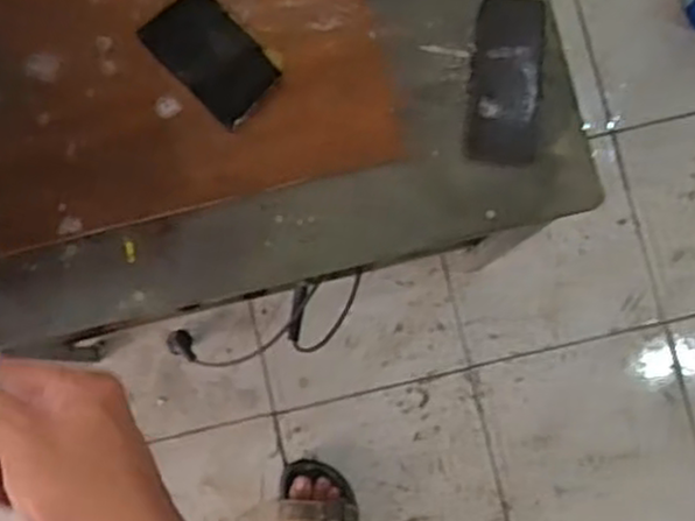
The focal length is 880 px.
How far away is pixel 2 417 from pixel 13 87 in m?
0.417

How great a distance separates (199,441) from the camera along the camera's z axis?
129.2 cm

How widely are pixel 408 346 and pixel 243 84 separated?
665 millimetres

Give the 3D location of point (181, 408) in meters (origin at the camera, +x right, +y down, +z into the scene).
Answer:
(-0.246, 0.219, 1.294)

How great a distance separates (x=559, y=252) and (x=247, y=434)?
0.533 m

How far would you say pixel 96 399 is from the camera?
1.360 ft

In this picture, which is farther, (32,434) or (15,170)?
(15,170)

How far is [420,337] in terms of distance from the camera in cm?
130.5

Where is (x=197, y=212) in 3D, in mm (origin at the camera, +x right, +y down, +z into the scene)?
(-124, -40, 723)

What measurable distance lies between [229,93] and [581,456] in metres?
0.822

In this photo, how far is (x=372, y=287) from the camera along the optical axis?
51.20 inches

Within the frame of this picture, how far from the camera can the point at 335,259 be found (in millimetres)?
733

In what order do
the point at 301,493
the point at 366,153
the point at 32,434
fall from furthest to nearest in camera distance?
the point at 301,493 > the point at 366,153 > the point at 32,434

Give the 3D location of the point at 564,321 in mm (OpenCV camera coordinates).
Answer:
(320, 89, 1298)

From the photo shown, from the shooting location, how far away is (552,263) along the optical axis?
4.280 ft

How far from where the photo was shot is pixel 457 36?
0.739 metres

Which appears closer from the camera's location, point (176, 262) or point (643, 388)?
point (176, 262)

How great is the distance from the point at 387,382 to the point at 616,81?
576mm

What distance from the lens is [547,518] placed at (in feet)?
4.152

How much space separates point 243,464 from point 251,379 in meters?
0.124

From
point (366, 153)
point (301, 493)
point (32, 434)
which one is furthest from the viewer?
point (301, 493)

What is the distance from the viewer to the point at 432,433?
4.237ft

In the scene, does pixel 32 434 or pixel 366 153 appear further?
pixel 366 153
